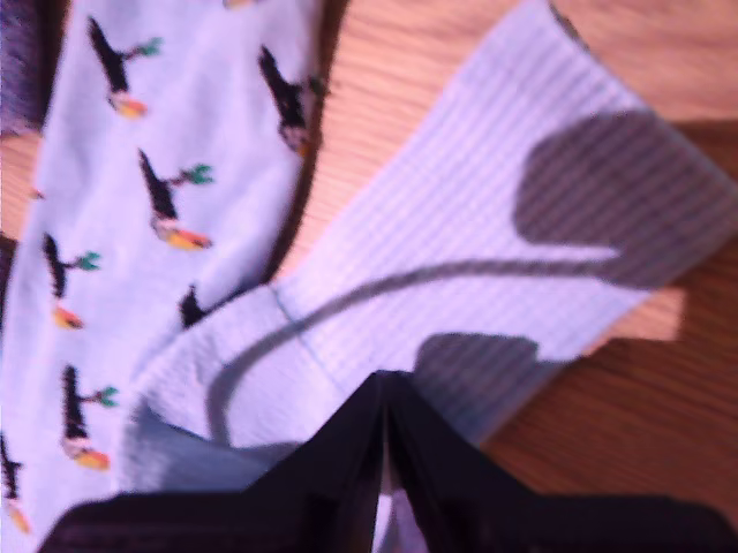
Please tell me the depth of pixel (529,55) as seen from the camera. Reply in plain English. Around 12.1 centimeters.
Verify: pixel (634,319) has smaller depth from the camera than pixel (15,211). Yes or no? Yes.
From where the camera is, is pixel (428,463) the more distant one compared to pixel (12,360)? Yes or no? No.
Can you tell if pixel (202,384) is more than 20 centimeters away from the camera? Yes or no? No.
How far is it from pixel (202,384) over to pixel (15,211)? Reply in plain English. 8.8 centimeters or so.
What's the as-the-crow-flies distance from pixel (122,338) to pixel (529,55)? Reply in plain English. Roughly 13.0 centimeters in a straight line.
